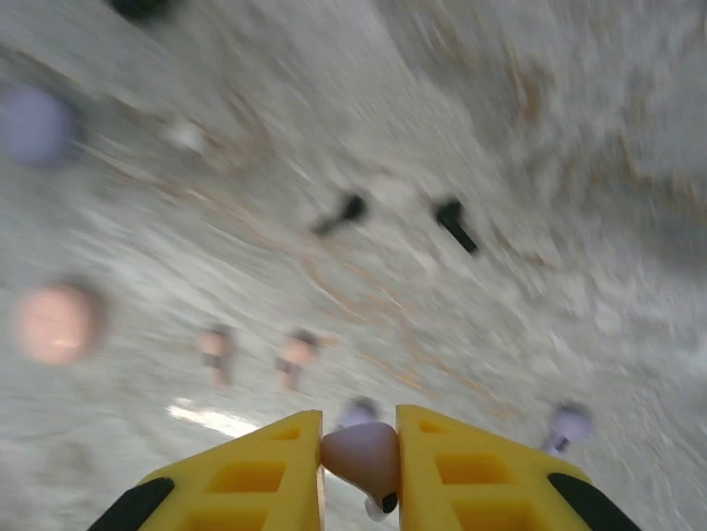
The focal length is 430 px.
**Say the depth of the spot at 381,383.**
Approximately 23.3 cm

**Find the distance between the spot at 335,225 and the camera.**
Approximately 24.1 cm

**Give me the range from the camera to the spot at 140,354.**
Approximately 26.4 cm

